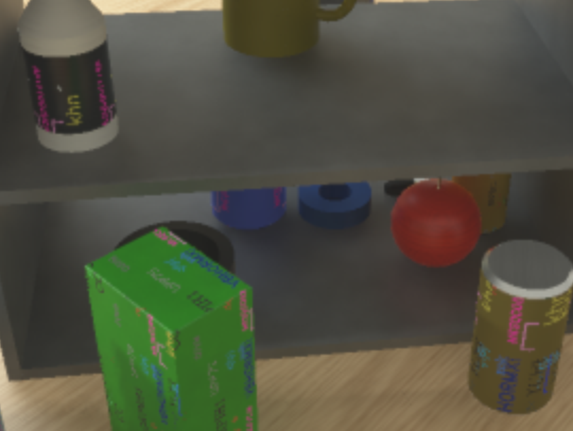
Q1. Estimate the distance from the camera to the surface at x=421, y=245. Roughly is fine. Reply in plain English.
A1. The picture puts the surface at x=421, y=245 at a depth of 0.85 m.

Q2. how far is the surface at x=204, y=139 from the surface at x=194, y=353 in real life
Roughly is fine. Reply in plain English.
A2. Between the surface at x=194, y=353 and the surface at x=204, y=139, the distance is 0.20 m.

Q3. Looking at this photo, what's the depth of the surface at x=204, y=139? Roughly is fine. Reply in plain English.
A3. The range from the camera to the surface at x=204, y=139 is 0.75 m.

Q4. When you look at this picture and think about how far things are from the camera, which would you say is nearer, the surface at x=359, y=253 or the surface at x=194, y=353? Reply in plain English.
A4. Of the surface at x=194, y=353 and the surface at x=359, y=253, the one nearer the lens is the surface at x=194, y=353.

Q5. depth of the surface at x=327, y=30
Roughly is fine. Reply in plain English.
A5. The surface at x=327, y=30 has a depth from the camera of 0.90 m.

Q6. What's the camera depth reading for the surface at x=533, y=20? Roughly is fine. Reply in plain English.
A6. Measured from the camera, the surface at x=533, y=20 is 0.90 m away.

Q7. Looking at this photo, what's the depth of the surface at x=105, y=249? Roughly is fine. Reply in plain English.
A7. Measured from the camera, the surface at x=105, y=249 is 0.92 m away.

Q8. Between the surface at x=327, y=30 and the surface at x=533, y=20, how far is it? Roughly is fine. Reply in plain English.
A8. Taking depth into account, the surface at x=533, y=20 and the surface at x=327, y=30 are 0.19 m apart.

